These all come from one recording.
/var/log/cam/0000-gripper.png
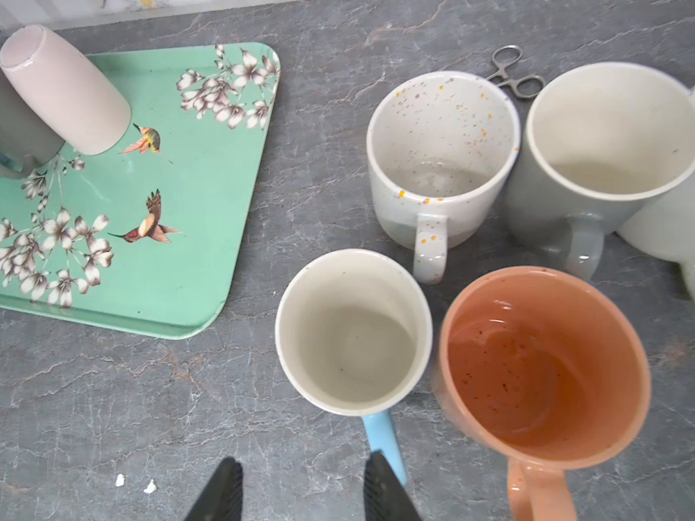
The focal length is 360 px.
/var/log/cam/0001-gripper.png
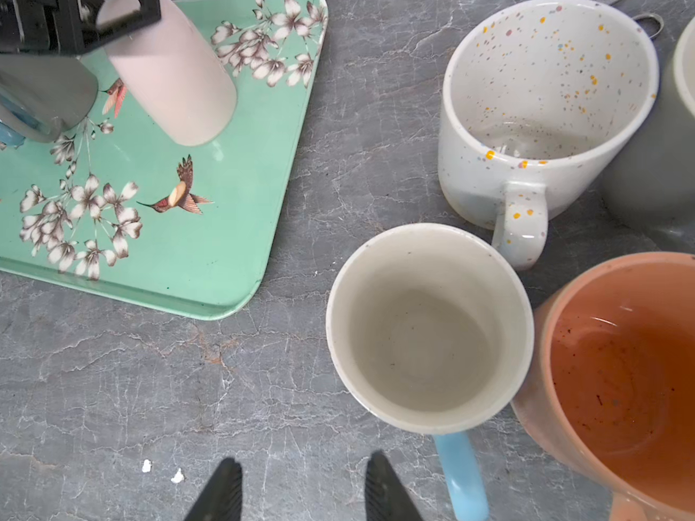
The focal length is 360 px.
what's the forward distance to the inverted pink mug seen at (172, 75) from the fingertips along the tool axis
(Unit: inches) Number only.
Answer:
10.1
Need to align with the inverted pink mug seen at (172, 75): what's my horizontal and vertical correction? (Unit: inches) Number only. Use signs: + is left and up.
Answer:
3.8, 3.5
